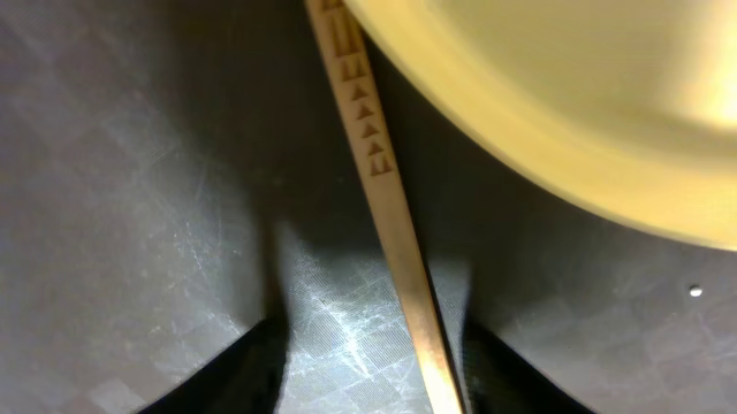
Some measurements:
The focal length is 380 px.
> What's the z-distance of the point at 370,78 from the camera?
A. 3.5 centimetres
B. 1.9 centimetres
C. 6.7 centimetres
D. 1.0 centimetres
C.
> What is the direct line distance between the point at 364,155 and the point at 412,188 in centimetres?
1.4 centimetres.
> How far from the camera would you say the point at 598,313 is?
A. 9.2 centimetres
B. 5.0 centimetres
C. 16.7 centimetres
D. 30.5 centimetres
A.
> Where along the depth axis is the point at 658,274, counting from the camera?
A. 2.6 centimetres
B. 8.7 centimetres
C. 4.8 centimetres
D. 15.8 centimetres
B.
